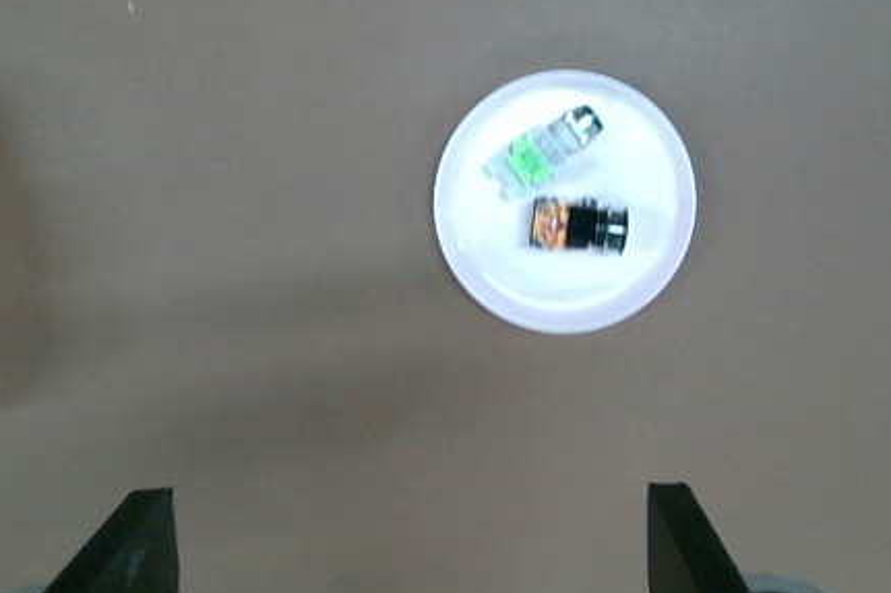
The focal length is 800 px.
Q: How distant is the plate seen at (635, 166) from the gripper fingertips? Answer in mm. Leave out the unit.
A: 439
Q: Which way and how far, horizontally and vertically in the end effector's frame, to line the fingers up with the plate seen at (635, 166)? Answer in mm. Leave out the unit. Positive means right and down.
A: 137, -43
